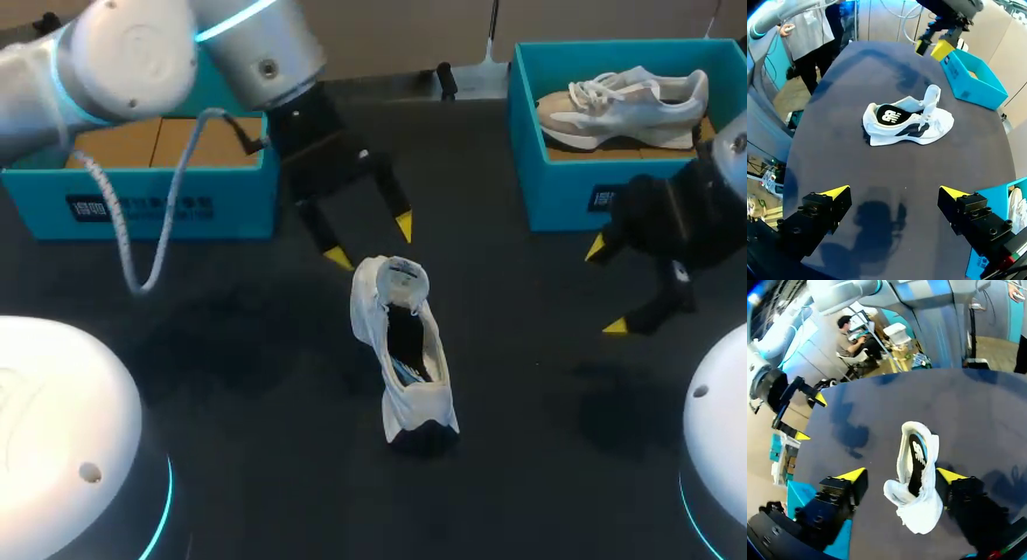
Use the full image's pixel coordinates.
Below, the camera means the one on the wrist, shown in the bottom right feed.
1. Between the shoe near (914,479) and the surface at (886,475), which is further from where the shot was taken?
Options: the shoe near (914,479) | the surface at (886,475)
the surface at (886,475)
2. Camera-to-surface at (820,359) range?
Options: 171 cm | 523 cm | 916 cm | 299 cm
171 cm
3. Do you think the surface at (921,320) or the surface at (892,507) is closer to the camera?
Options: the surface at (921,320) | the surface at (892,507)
the surface at (892,507)
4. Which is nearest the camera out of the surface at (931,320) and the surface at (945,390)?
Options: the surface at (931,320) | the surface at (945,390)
the surface at (945,390)
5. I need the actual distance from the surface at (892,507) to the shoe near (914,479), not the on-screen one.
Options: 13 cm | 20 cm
13 cm
